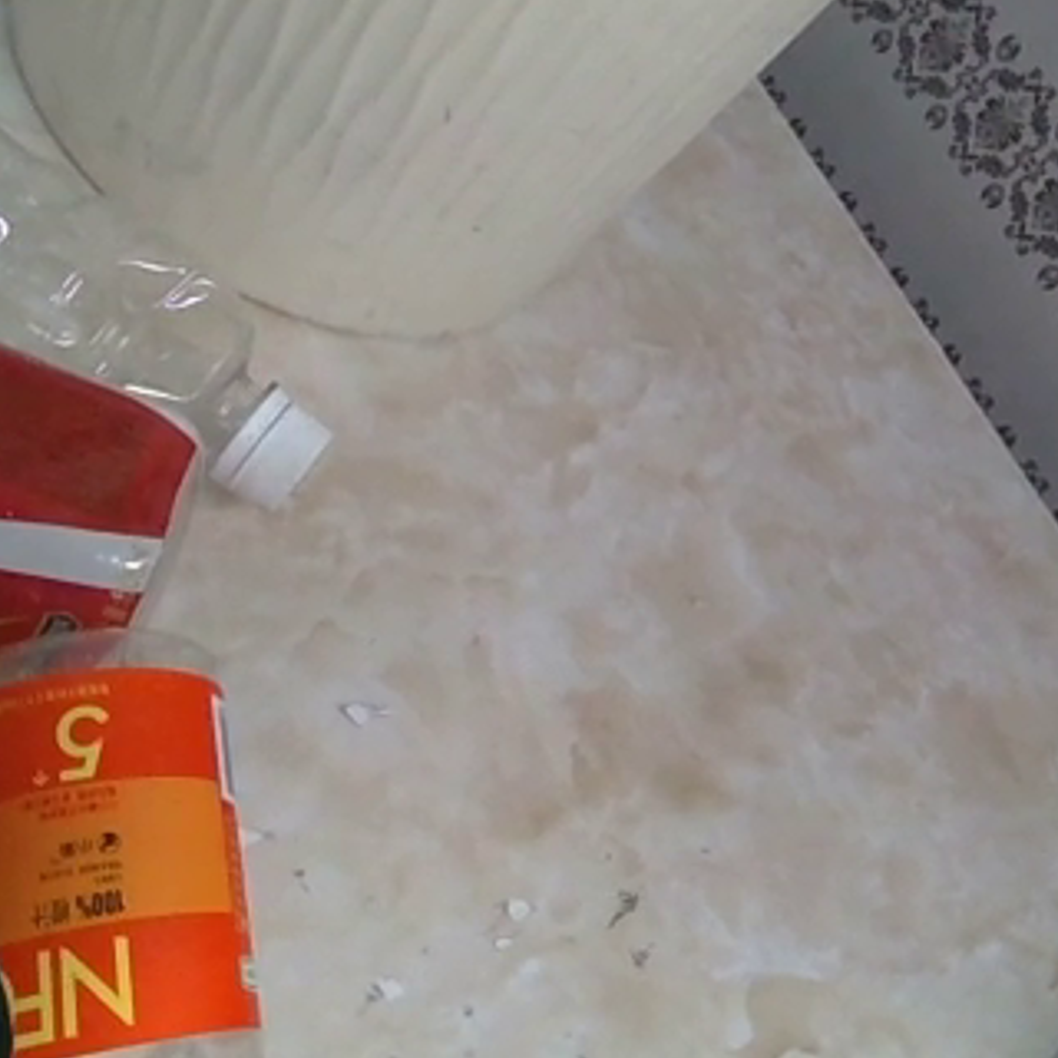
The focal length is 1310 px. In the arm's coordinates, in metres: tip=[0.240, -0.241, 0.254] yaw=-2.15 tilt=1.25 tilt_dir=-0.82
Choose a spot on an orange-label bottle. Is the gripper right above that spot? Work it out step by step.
Orange-label bottle: pixel (97, 924)
Where the gripper would land: below the image
Offset right in the image ≈ 0.001 m
Offset up in the image ≈ 0.069 m
Image right, in the arm's axes = (cos(yaw), sin(yaw)) = (cos(-2.15), sin(-2.15)) = (-0.547, -0.837)
Image up, in the arm's axes = (-sin(yaw), cos(yaw)) = (0.837, -0.547)
Move = offset right × image right + offset up × image up = 0.001 × (-0.547, -0.837) + 0.069 × (0.837, -0.547) = (0.057, -0.039) m
New position = tip + move = (0.240, -0.241) + (0.057, -0.039) = (0.297, -0.280) m
Distance to move = √(0.057² + (-0.039)²) = 0.069 m
Lined up (within 0.02 m)? 0.069 ≥ 0.02, so no
